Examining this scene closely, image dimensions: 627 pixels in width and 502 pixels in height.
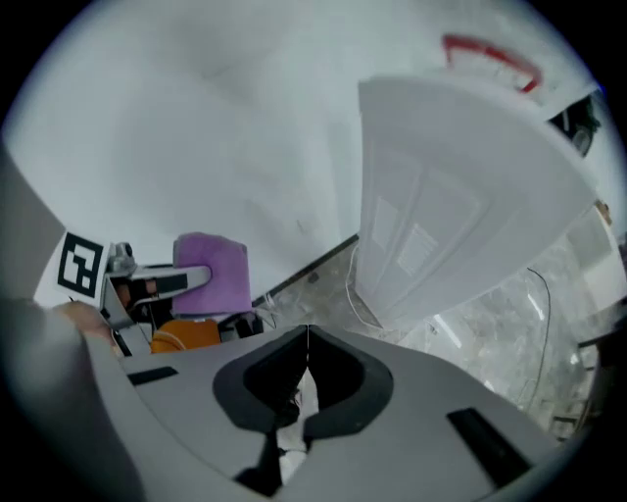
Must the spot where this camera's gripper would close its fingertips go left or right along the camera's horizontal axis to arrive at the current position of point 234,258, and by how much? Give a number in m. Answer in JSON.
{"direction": "left", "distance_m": 0.117}

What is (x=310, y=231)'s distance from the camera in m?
0.648

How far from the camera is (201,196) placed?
0.327 meters

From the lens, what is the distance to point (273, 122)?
293 mm

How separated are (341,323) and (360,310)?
117 mm

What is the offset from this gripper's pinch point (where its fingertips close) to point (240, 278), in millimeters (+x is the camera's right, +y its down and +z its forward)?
(-109, -11, 118)

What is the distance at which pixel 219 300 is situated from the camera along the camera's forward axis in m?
0.193

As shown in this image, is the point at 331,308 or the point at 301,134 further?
the point at 331,308

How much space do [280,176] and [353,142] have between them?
0.930ft

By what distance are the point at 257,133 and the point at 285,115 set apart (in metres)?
0.087

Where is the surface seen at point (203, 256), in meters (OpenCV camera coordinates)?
(-0.151, 0.005, 0.179)

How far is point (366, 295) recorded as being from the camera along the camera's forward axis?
2.096 feet

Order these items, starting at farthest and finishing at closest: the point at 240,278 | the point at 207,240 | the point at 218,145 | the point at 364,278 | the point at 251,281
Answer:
1. the point at 251,281
2. the point at 364,278
3. the point at 218,145
4. the point at 240,278
5. the point at 207,240

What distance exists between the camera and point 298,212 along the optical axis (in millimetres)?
541

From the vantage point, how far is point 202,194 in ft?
1.070

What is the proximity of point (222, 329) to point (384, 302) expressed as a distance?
2.981ft

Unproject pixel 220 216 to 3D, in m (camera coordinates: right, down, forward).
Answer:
(-0.272, -0.109, 0.396)

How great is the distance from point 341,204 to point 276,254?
1.179 feet

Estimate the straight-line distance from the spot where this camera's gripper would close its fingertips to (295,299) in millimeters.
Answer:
764

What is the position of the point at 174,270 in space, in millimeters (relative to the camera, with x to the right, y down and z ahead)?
(-160, 20, 136)

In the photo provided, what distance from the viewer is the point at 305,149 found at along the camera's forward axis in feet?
1.263

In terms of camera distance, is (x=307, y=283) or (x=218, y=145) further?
(x=307, y=283)

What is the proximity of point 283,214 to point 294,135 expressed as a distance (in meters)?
0.256

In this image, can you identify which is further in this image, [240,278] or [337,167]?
[337,167]

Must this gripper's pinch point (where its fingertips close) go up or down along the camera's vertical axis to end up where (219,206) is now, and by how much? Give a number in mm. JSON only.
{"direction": "up", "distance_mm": 185}

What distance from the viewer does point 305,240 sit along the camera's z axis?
67.1 centimetres

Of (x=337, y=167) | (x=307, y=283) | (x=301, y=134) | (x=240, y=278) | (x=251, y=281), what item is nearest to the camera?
(x=240, y=278)
